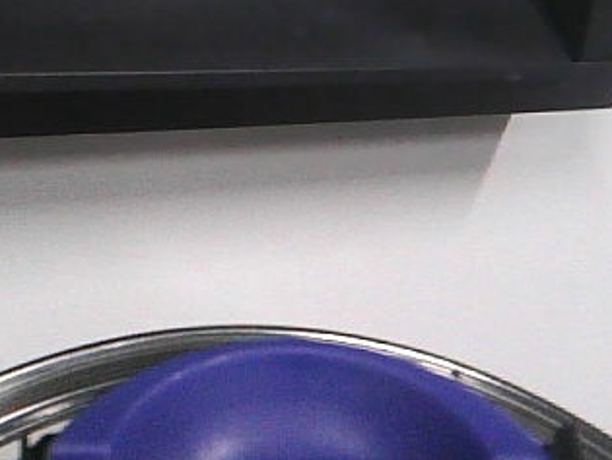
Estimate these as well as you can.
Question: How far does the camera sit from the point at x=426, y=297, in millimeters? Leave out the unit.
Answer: 525

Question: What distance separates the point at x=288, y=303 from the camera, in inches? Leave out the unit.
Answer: 18.9

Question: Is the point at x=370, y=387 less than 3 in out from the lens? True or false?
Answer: False

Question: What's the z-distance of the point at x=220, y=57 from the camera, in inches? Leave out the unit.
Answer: 14.3

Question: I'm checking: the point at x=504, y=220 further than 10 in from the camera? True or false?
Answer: True

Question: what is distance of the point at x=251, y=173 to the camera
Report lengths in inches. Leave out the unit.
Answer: 17.7

